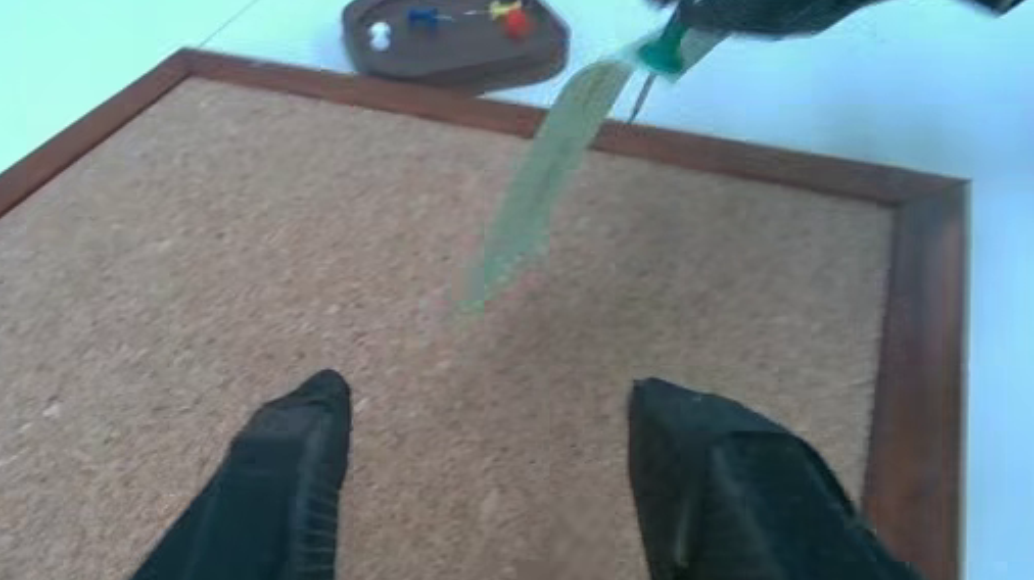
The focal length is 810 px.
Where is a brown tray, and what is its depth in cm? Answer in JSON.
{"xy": [471, 56], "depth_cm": 31.9}
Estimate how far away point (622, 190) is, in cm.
24.3
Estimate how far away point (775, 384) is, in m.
0.184
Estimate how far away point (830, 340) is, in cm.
19.3
